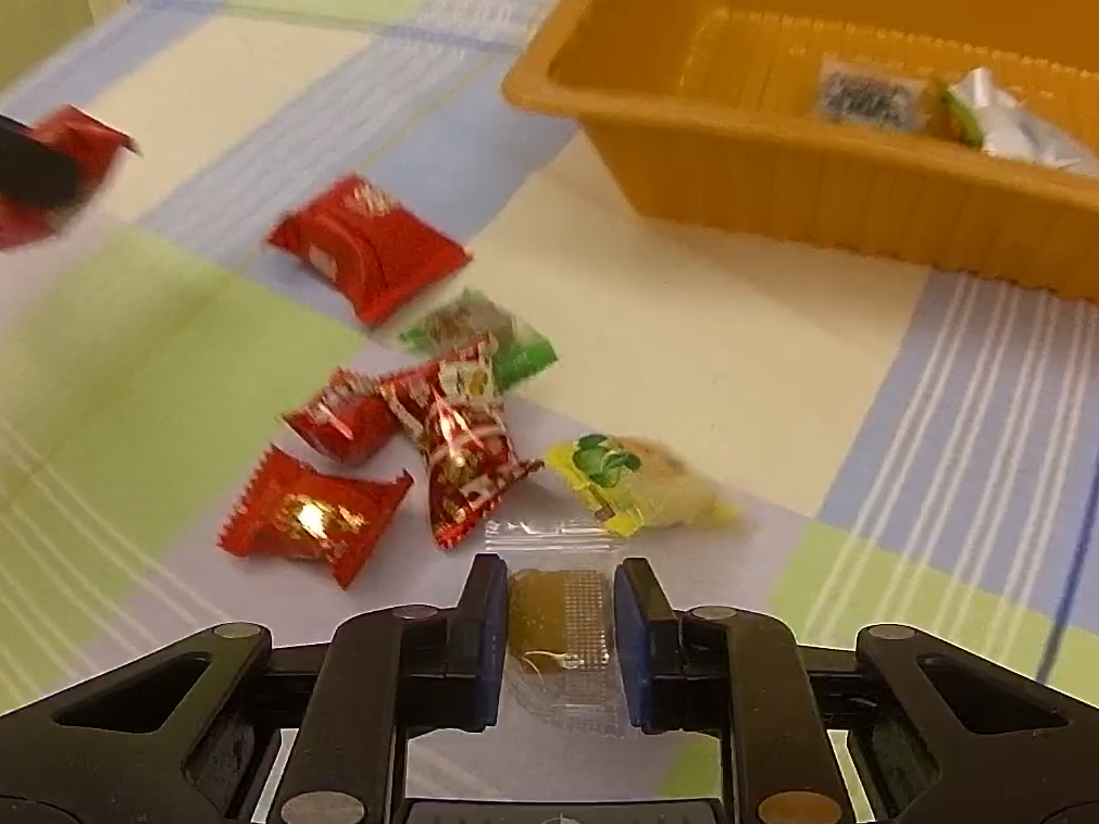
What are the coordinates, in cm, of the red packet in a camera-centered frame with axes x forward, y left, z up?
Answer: (25.8, 6.2, 4.4)
